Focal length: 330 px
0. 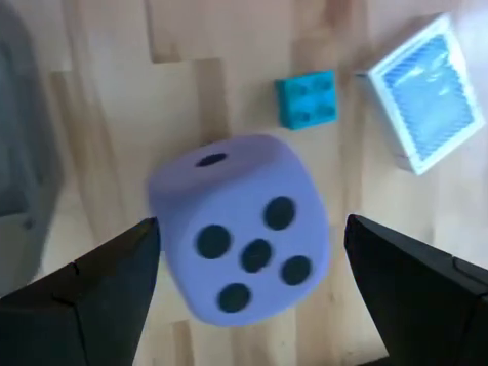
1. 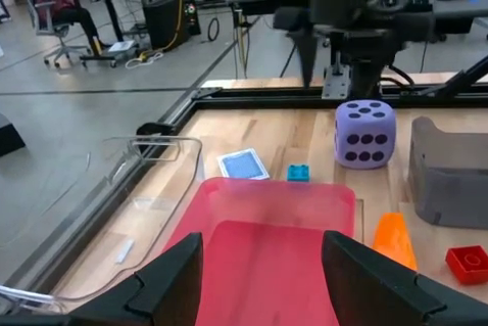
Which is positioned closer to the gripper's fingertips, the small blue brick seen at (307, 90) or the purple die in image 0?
The purple die

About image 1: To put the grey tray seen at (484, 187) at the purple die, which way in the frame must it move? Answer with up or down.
Up

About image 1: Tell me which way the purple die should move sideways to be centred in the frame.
Left

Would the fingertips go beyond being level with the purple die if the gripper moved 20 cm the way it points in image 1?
Nope

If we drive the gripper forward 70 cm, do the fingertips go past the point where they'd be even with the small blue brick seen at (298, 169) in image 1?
Yep

